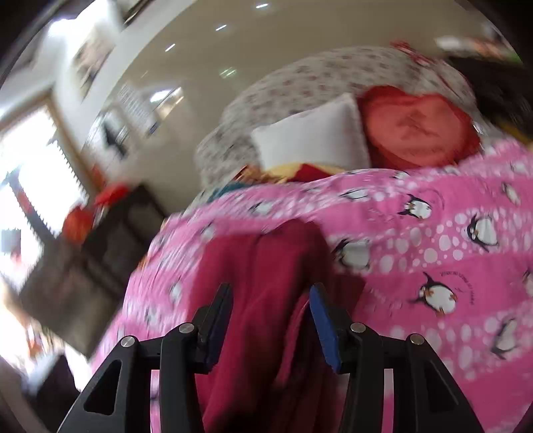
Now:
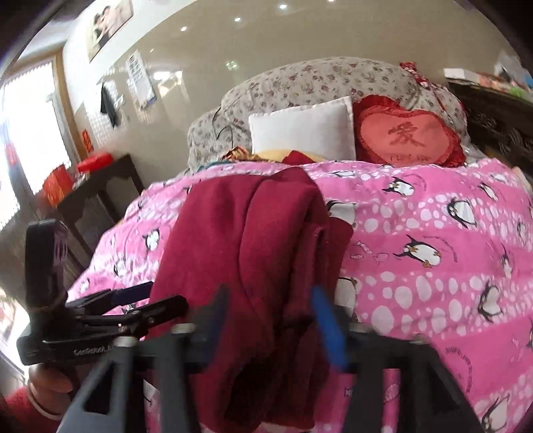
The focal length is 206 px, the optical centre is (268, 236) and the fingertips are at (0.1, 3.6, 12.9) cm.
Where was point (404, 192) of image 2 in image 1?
[421, 214]
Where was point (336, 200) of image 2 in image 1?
[348, 237]
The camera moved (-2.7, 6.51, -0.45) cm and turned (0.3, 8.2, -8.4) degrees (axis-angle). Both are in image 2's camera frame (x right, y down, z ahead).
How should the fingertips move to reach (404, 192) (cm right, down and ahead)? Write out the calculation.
Match in image 1: (421, 214)
Lens distortion: too large to triangulate
Depth by eye ≈ 25.2 cm
Right of the camera ≈ 20.2 cm
Down from the camera ≈ -6.5 cm
From the fingertips = (right, down, depth) - fingertips = (20.2, -6.5, 25.2) - (0.1, 3.6, 12.9) = (20.1, -10.1, 12.3) cm
Between the fingers? no
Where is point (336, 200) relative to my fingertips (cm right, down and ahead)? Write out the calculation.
Match in image 1: (348, 237)
Lens distortion: small
Without the rotation = (348, 237) rotated by (-0.3, -8.2, 8.4) degrees = (315, 247)
Disparity in y = 247 - 200 = 47 px
Pixels from centre = 247 - 236 = 11 px
Depth = (focal length * move down - pixels from centre * move ahead) / disparity = (206 * 6.51 - 11 * (-0.45)) / 47 = (1341.06 - (-4.95)) / 47 = 1346.01 / 47 = 28.6 cm
Right of the camera ≈ 9.9 cm
Down from the camera ≈ -5.3 cm
From the fingertips = (right, down, depth) - fingertips = (9.9, -5.3, 28.6) - (0.1, 3.6, 12.9) = (9.8, -8.9, 15.7) cm
Between the fingers? no
